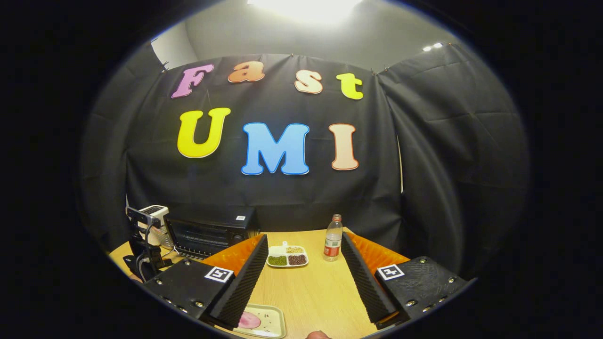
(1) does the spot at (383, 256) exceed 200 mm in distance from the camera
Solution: nope
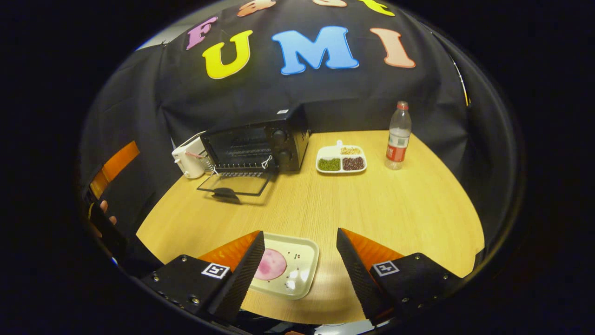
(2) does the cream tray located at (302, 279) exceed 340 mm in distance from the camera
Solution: nope
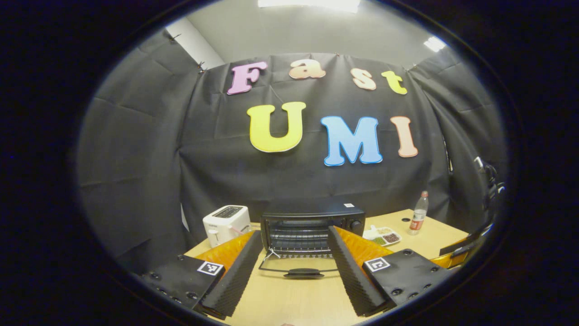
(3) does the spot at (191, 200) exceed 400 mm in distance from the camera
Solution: yep
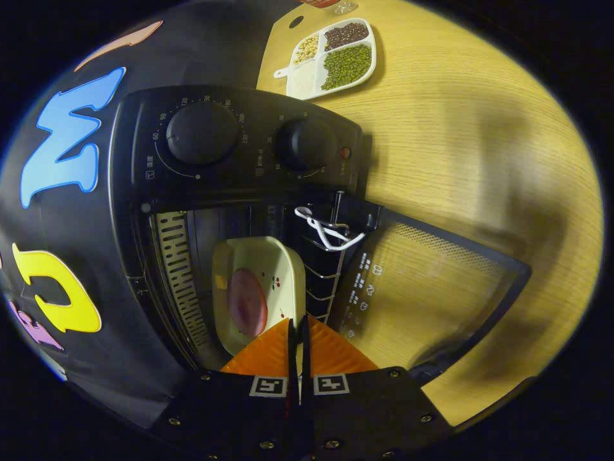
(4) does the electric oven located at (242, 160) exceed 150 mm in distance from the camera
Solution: nope
